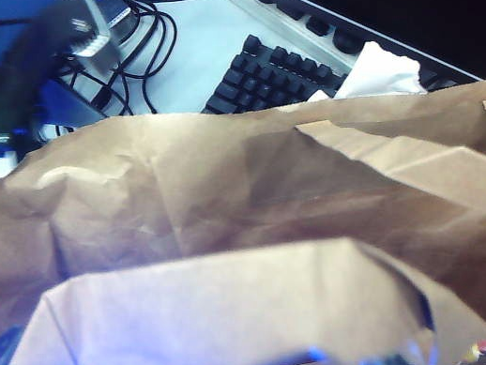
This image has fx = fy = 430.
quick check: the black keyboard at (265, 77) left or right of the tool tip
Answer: right
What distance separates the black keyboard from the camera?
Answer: 502 mm
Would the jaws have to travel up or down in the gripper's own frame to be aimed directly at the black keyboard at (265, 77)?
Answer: down
